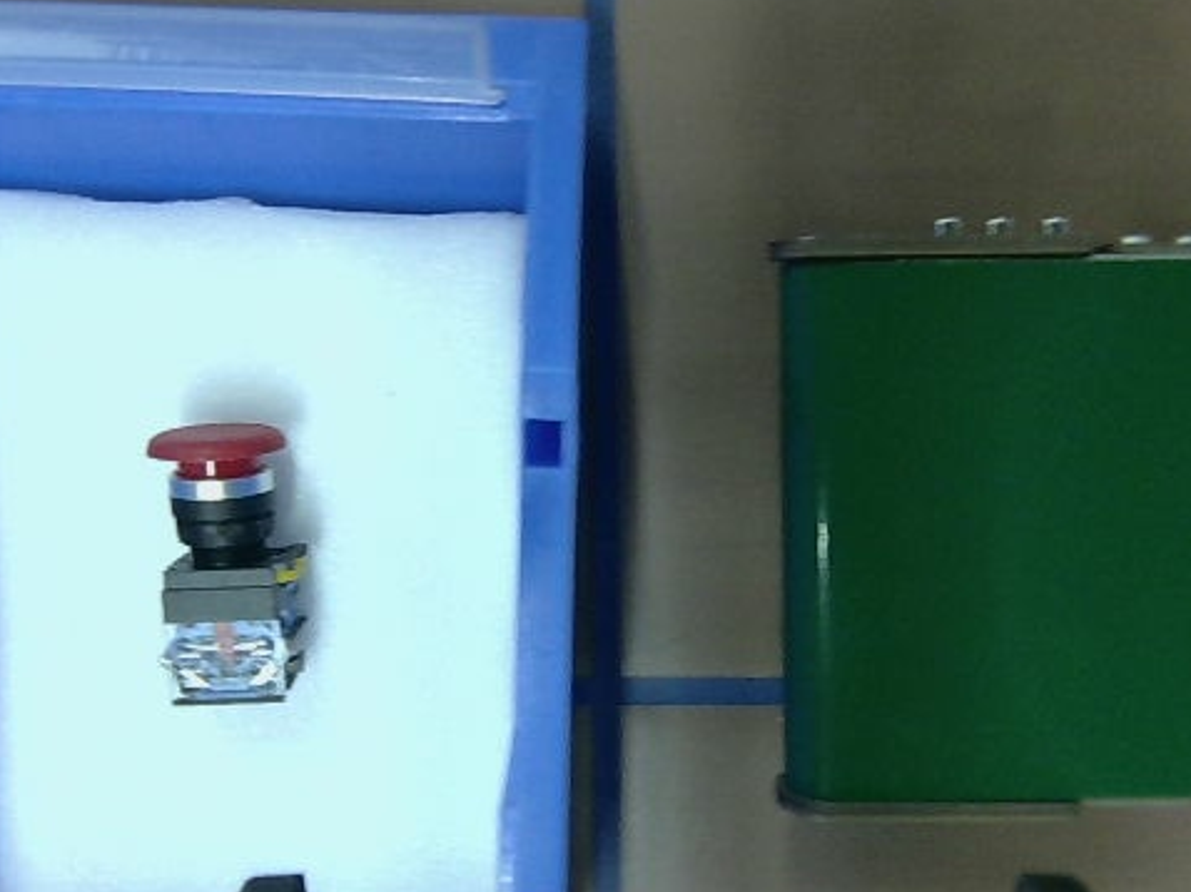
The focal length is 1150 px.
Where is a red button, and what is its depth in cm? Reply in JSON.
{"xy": [208, 452], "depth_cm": 33.2}
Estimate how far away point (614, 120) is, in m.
0.359
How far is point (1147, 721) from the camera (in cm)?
31.8
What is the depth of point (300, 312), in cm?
35.4
